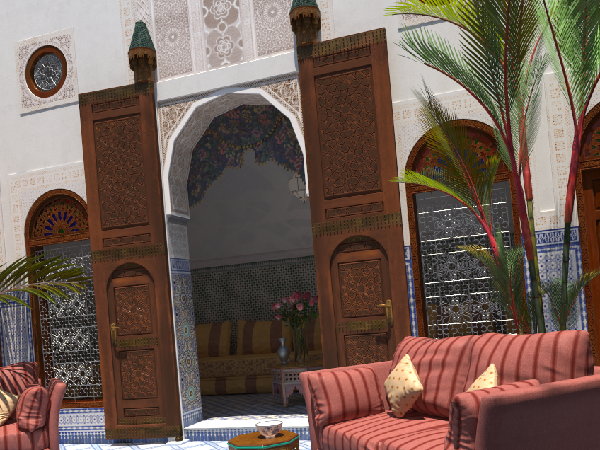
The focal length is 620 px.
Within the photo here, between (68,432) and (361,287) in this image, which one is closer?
(361,287)

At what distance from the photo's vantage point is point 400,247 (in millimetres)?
3775

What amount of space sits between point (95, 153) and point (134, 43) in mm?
804

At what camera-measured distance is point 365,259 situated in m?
3.85

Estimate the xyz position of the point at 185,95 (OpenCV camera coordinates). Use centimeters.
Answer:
(-79, -88, 445)

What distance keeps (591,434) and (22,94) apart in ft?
15.0

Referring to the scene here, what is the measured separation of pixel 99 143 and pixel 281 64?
1.42 m

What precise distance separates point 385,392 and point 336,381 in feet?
1.26

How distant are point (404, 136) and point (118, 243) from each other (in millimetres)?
2106

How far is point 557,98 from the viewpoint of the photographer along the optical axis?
3.63m

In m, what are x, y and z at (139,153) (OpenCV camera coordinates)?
(-1.12, -0.49, 4.46)

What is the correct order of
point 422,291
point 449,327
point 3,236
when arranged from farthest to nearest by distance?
1. point 449,327
2. point 3,236
3. point 422,291

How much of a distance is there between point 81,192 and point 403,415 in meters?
3.06

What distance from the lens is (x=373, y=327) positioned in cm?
379

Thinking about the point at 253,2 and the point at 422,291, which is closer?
the point at 422,291

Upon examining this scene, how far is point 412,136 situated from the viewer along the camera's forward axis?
3.89 metres

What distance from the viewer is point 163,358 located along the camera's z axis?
13.9ft

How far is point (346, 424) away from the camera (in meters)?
2.70

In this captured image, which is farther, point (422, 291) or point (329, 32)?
point (329, 32)

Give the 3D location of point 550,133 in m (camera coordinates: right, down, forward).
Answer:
(1.43, -0.52, 3.62)

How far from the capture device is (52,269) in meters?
3.77

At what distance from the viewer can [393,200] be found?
382 cm

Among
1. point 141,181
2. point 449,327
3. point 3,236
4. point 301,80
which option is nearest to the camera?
point 301,80
